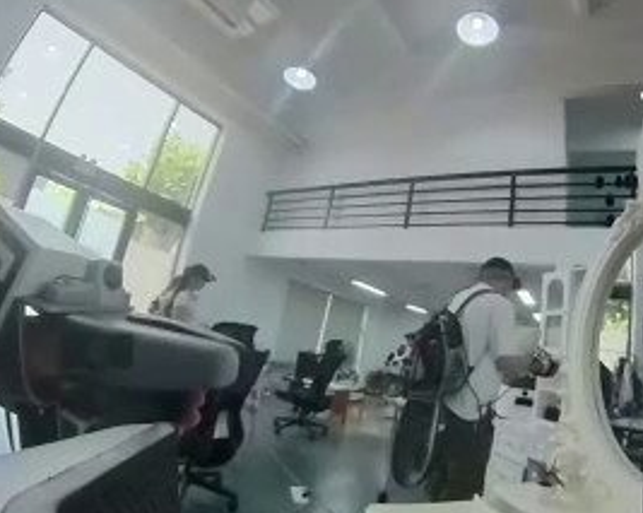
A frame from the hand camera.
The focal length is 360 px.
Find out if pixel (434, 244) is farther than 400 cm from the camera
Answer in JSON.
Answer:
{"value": true}
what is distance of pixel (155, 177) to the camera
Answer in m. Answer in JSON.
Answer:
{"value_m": 5.718}
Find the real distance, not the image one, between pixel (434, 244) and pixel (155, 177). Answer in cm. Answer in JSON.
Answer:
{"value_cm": 451.0}
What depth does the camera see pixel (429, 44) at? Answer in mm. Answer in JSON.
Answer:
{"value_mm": 4792}
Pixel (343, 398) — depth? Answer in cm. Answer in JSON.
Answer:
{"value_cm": 543.7}
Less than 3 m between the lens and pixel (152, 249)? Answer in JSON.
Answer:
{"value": false}
